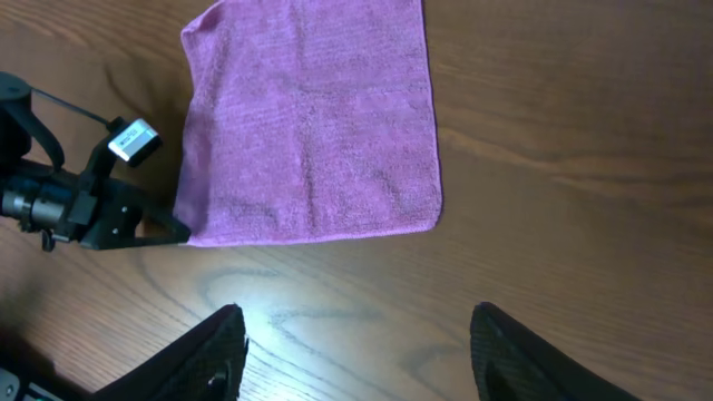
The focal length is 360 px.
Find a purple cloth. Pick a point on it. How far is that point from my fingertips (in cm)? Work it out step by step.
Where the fingertips would meet: pixel (352, 331), depth ≈ 9.5 cm
Purple cloth: pixel (310, 167), depth ≈ 39.0 cm
Forward = object depth − fingertip depth = 39.0 − 9.5 = 29.5 cm
Right of the fingertips ≈ -4.6 cm
Down from the fingertips ≈ -6.9 cm
Straight-line distance = √(forward² + right² + down²) = √(29.5² + (-4.6)² + (-6.9)²) = 30.6 cm
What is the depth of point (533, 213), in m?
0.34
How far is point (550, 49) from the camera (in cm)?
36.3
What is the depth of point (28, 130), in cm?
31.2
